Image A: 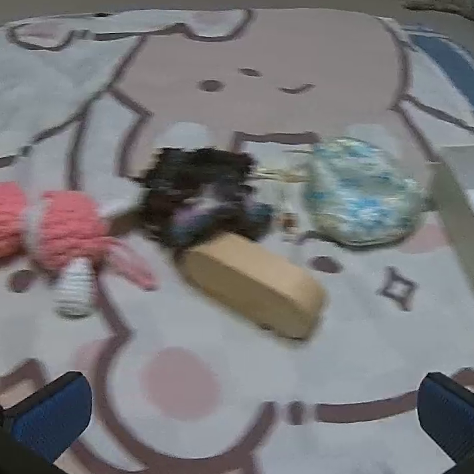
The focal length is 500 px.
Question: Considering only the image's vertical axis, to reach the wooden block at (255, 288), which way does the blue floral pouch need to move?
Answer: down

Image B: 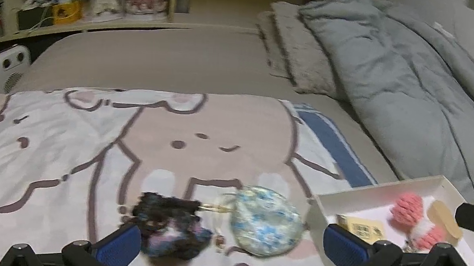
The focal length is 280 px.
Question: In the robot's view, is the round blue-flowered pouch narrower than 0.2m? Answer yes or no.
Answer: yes

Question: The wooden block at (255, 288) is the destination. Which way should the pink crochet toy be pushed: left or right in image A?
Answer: right

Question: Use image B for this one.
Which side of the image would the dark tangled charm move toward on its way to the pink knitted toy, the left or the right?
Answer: right

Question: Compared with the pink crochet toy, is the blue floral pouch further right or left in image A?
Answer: right

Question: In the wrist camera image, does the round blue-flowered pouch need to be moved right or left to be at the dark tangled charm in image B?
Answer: left

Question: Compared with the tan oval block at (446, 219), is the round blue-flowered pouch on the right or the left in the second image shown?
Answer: left

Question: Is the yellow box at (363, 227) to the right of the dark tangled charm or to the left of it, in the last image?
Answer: right

